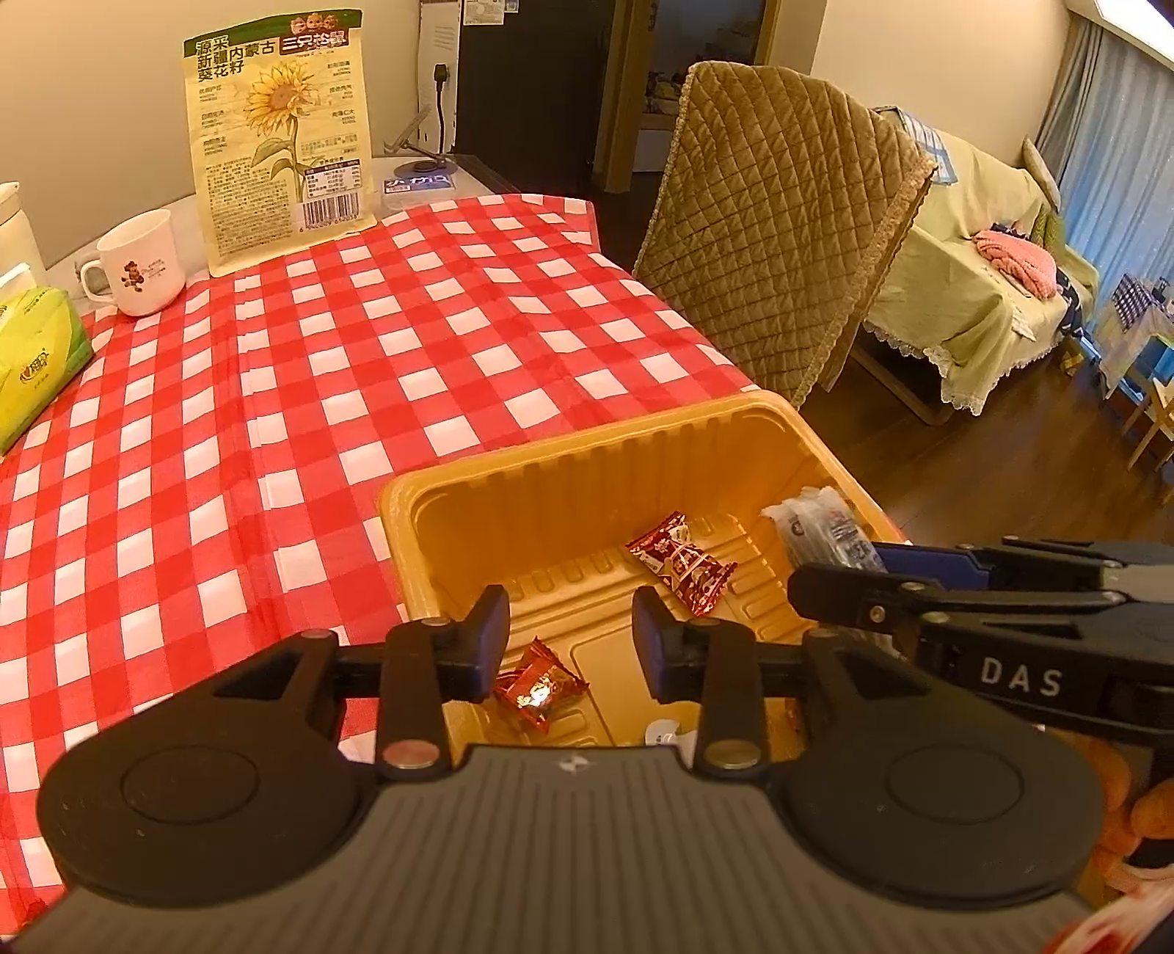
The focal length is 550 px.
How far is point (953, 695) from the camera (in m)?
0.06
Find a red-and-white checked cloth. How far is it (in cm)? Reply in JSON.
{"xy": [189, 505], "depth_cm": 27.3}
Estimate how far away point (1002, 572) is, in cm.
15.1
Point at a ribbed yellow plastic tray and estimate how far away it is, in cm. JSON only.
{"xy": [544, 518], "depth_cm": 25.8}
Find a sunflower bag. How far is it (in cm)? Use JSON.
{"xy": [279, 133], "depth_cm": 41.8}
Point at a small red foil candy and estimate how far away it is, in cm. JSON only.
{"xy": [698, 577], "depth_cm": 26.8}
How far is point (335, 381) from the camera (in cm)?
35.8
